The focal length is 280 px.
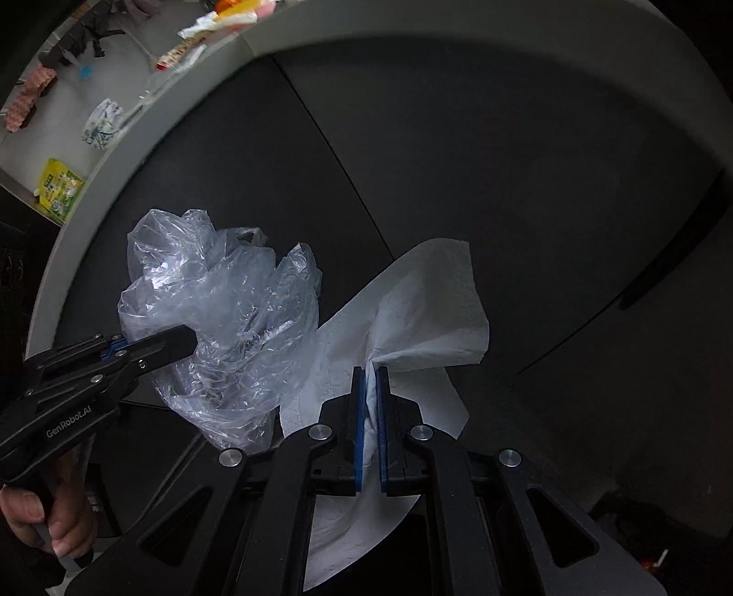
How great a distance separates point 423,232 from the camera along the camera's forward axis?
320mm

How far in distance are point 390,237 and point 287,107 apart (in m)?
0.271

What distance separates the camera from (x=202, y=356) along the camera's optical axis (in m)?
0.143

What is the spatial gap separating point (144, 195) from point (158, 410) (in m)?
0.388

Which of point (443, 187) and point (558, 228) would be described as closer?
point (558, 228)

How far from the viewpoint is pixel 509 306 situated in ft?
0.954

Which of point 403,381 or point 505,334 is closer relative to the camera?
point 403,381

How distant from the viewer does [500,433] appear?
2.048 ft

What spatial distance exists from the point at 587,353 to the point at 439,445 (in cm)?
23.3

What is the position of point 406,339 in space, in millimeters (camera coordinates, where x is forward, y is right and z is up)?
(126, 17, -12)

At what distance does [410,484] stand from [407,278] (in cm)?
9.7

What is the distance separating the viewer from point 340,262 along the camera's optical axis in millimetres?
492

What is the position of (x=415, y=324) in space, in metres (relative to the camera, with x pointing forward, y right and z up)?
(0.129, 0.022, -0.006)

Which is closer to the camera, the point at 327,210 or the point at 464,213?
the point at 464,213

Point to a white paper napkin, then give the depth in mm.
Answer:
(413, 312), 131 mm

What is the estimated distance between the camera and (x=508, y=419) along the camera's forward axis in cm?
63.0

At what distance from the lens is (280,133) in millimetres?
260

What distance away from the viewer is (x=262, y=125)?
9.40 inches
